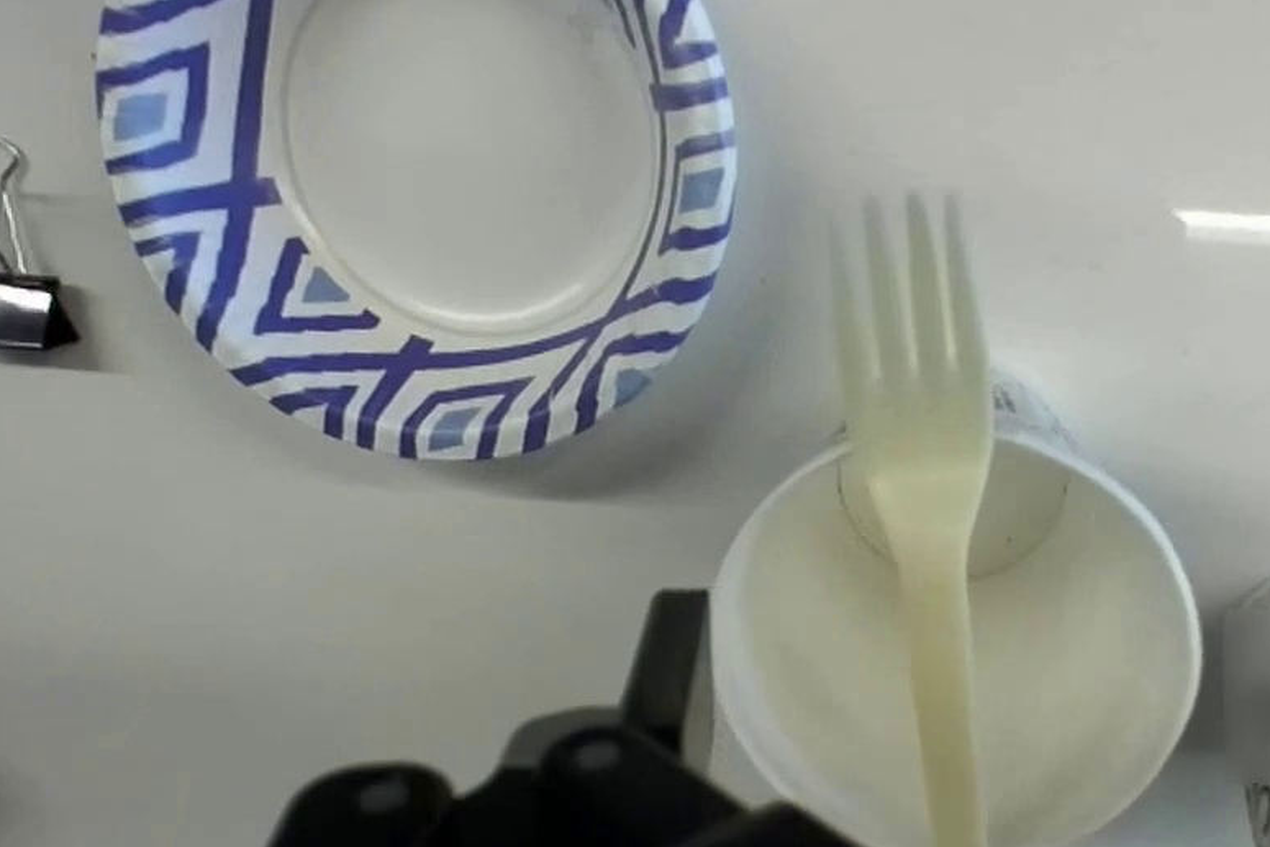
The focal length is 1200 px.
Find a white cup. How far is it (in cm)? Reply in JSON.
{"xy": [1087, 620], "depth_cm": 26.9}
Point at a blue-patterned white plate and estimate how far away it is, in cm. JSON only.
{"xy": [417, 107], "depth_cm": 30.5}
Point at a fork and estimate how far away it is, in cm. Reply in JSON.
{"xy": [926, 357], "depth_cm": 18.7}
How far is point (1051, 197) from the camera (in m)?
0.30
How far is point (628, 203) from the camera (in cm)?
30.5
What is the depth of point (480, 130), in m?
0.30
